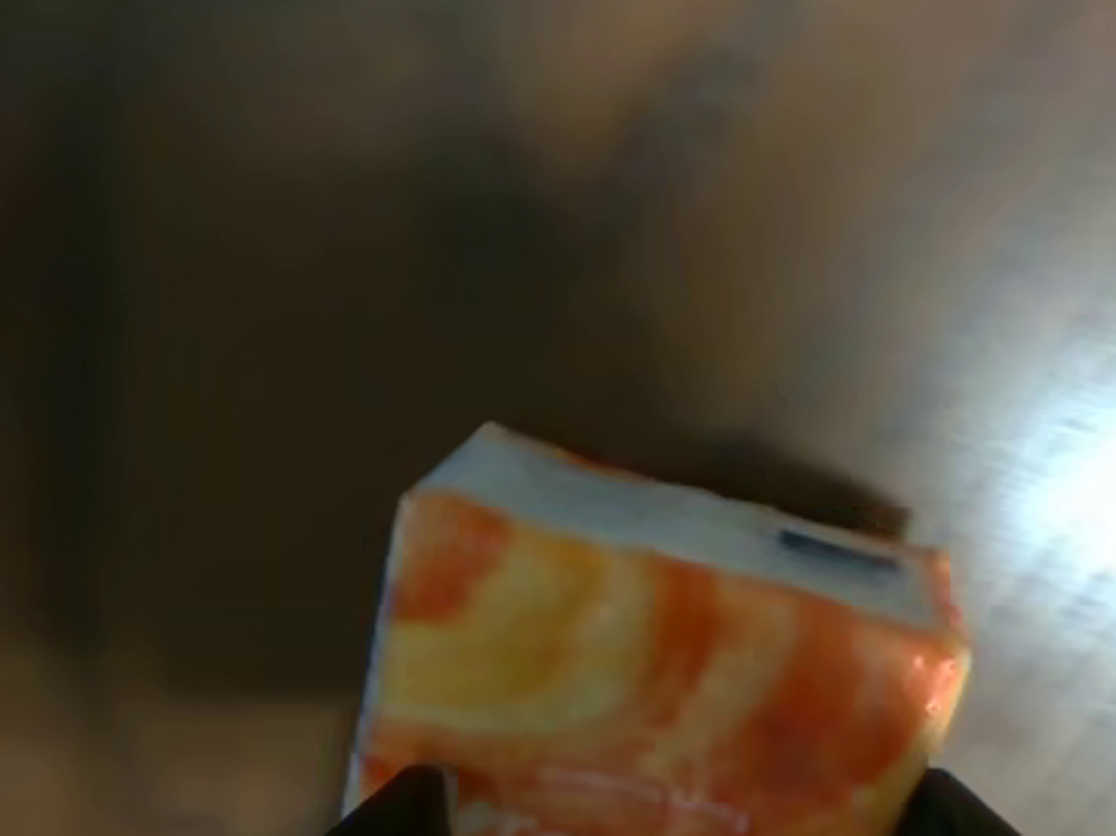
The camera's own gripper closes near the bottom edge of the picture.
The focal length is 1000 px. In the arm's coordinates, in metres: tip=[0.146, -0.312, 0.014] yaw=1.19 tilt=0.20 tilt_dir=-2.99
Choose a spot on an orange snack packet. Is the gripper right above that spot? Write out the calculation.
Orange snack packet: pixel (671, 659)
Where the gripper would land: (653, 824)
Offset right in the image ~ 0.002 m
Offset up in the image ~ 0.019 m
Image right, in the arm's axes = (cos(yaw), sin(yaw)) = (cos(1.19), sin(1.19)) = (0.372, 0.928)
Image up, in the arm's axes = (-sin(yaw), cos(yaw)) = (-0.928, 0.372)
Move = offset right * image right + offset up * image up = 0.002 * (0.372, 0.928) + 0.019 * (-0.928, 0.372) = (-0.017, 0.009) m
Target = tip + move = (0.146, -0.312) + (-0.017, 0.009) = (0.129, -0.303) m
Distance to move = sqrt((-0.017)**2 + 0.009**2) = 0.019 m
Lined up (within 0.02 m)? 0.019 < 0.02, so yes
